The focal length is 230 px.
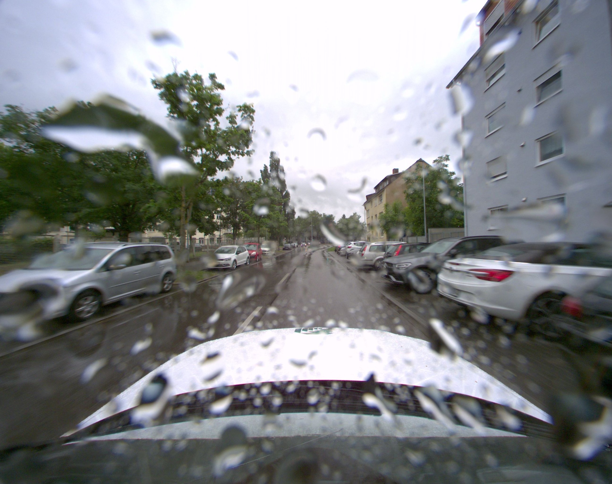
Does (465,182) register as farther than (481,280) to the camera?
Yes

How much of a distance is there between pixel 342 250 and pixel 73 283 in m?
21.1

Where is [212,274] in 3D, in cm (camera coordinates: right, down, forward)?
(-475, 161, 1114)

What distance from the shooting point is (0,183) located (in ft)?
38.5

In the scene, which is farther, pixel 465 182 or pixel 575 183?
pixel 465 182

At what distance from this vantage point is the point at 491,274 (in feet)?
12.2

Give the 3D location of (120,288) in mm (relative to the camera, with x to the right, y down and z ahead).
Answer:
(-4715, 1167, 5694)

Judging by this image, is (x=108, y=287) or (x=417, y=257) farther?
(x=417, y=257)

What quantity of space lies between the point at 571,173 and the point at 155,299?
1602cm

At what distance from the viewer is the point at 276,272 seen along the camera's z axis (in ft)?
39.8

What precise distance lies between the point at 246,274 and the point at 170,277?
27.2 feet

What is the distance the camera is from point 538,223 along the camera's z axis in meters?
10.7

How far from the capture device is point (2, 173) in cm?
1236

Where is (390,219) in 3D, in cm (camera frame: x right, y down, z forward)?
(1029, -270, 2931)

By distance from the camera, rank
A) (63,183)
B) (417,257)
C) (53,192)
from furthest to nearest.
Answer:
1. (53,192)
2. (63,183)
3. (417,257)

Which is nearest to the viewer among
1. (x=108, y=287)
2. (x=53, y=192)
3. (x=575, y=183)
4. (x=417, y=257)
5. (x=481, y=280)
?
(x=481, y=280)

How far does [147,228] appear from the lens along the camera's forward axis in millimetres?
16652

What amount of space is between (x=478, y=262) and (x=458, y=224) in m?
20.5

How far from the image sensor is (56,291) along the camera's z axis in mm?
4352

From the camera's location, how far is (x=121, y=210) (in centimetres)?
1728

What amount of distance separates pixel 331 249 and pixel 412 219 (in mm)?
15254

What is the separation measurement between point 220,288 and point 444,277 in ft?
38.9

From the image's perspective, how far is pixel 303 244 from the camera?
7517 cm
